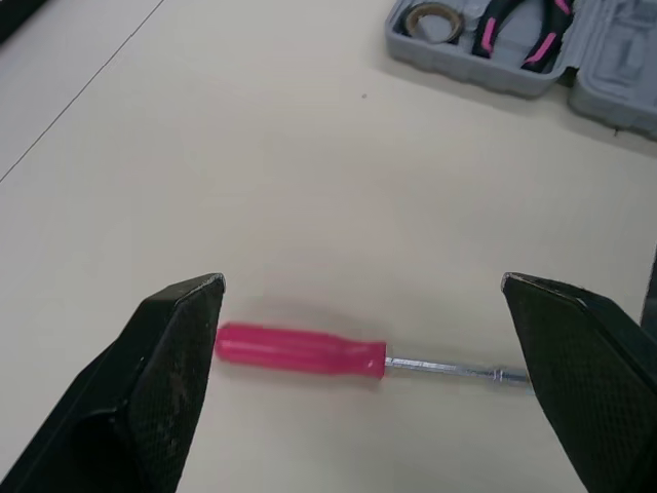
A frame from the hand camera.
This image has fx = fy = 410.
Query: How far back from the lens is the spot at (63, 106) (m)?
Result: 0.302
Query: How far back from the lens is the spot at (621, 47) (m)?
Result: 0.265
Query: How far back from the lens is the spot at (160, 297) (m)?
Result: 0.077
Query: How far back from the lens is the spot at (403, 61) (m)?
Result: 0.284
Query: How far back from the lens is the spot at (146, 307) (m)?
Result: 0.073
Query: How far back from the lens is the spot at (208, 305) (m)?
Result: 0.088
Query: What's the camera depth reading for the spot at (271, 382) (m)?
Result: 0.208
